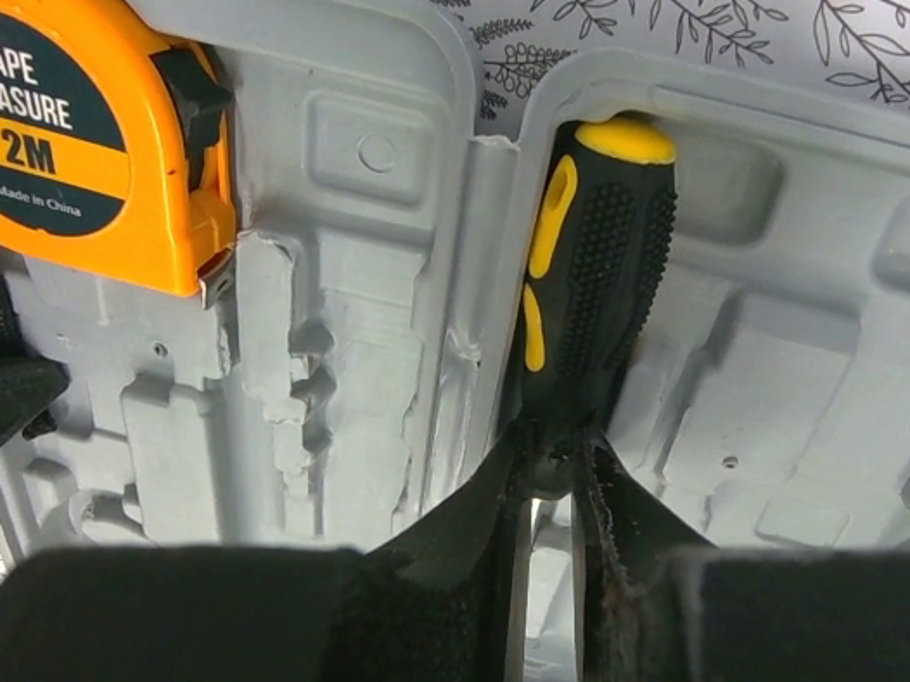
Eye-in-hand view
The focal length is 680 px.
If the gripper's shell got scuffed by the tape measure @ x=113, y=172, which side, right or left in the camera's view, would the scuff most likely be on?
Left.
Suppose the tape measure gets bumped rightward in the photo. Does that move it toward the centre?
Yes.
